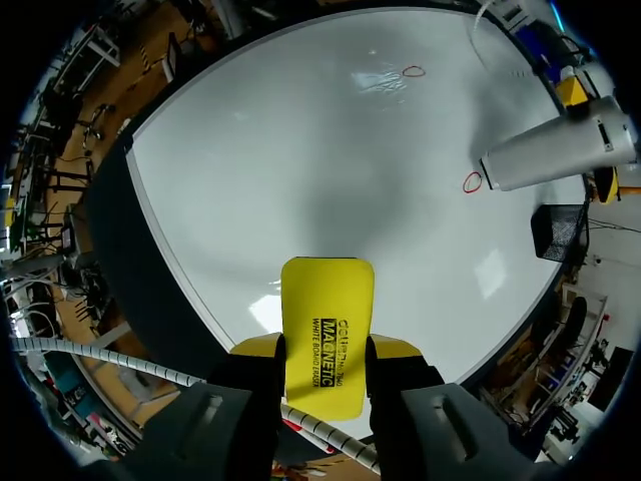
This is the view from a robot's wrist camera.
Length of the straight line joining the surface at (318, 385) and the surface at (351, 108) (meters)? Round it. About 0.24 m.
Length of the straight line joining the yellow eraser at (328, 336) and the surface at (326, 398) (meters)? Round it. About 0.05 m.
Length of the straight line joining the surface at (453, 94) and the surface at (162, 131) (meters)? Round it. About 0.38 m.
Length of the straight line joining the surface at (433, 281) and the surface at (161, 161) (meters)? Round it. About 0.35 m.
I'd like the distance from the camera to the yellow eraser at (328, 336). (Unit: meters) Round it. Approximately 0.11 m.
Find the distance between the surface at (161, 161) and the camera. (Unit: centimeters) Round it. That's 18 cm.
